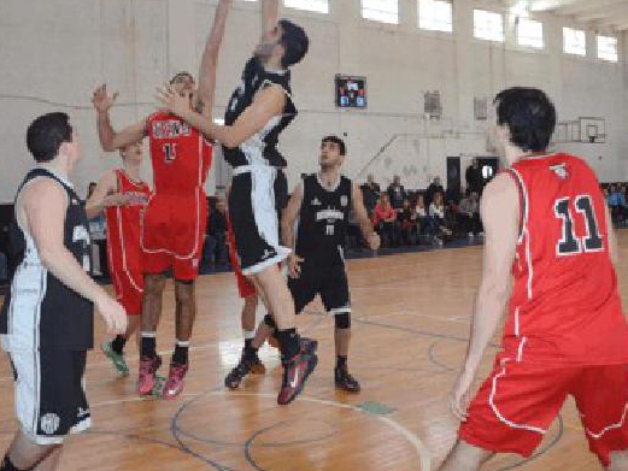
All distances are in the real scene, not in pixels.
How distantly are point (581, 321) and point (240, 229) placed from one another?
2205 millimetres

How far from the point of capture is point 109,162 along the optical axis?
15.6m

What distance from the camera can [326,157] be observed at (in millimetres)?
5547

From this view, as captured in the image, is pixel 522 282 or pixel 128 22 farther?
pixel 128 22

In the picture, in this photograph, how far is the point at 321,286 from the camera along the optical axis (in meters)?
5.54

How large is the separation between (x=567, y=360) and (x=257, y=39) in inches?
656

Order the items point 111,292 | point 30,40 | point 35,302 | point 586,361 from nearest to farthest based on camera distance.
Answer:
point 586,361
point 35,302
point 111,292
point 30,40

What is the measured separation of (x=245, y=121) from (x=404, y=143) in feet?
58.8

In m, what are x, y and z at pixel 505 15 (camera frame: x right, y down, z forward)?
(6.34, -7.32, 24.39)

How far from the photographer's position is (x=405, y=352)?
6.72 m

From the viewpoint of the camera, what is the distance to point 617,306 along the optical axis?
248 centimetres

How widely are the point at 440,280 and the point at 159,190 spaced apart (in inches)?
306

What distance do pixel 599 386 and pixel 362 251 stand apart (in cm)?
1524

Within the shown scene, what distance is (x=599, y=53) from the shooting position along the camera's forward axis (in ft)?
92.8

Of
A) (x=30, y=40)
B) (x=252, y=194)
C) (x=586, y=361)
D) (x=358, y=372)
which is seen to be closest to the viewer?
(x=586, y=361)

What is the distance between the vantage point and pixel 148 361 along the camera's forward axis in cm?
532

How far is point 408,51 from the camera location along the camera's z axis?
2141 centimetres

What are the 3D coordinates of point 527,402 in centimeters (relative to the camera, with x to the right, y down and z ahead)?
(67, 52, 236)

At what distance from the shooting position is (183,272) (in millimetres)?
5102

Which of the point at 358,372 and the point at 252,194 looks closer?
the point at 252,194

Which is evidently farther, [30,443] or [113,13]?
[113,13]

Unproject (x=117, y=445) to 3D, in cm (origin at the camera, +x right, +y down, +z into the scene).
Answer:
(-115, 122, 425)

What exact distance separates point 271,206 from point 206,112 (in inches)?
29.2
